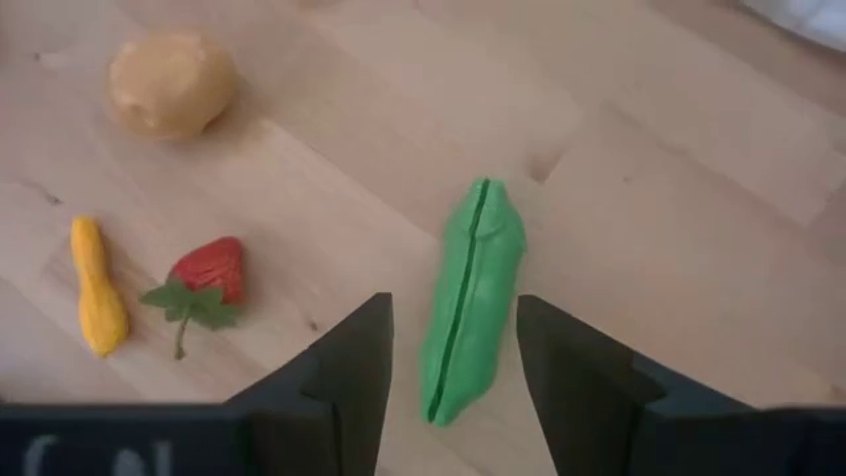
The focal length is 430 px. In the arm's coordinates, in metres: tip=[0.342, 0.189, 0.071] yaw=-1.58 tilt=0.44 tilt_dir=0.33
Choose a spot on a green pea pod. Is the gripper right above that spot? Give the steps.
Green pea pod: pixel (471, 298)
Going straight down, the gripper lands at: (471, 289)
Gap right in the picture ≈ 0.000 m
Gap up in the picture ≈ -0.003 m
Picture right, in the arm's axes = (cos(yaw), sin(yaw)) = (cos(-1.58), sin(-1.58)) = (-0.009, -1.000)
Picture up, in the arm's axes = (-sin(yaw), cos(yaw)) = (1.000, -0.009)
Move = gap right × picture right + gap up × picture up = 0.000 × (-0.009, -1.000) + (-0.003) × (1.000, -0.009) = (-0.003, 0.000) m
New position = tip + move = (0.342, 0.189) + (-0.003, 0.000) = (0.339, 0.189) m
Distance to move = √((-0.003)² + 0.000²) = 0.003 m
Lined up (within 0.02 m)? 0.003 < 0.02, so yes
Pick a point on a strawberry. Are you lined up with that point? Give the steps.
Strawberry: pixel (212, 275)
Going straight down, the gripper lands at: (471, 289)
Gap right in the picture ≈ -0.112 m
Gap up in the picture ≈ 0.004 m
Picture right, in the arm's axes = (cos(yaw), sin(yaw)) = (cos(-1.58), sin(-1.58)) = (-0.009, -1.000)
Picture up, in the arm's axes = (-sin(yaw), cos(yaw)) = (1.000, -0.009)
Move = gap right × picture right + gap up × picture up = -0.112 × (-0.009, -1.000) + 0.004 × (1.000, -0.009) = (0.005, 0.112) m
New position = tip + move = (0.342, 0.189) + (0.005, 0.112) = (0.347, 0.301) m
Distance to move = √(0.005² + 0.112²) = 0.112 m
Lined up (within 0.02 m)? 0.112 ≥ 0.02, so no
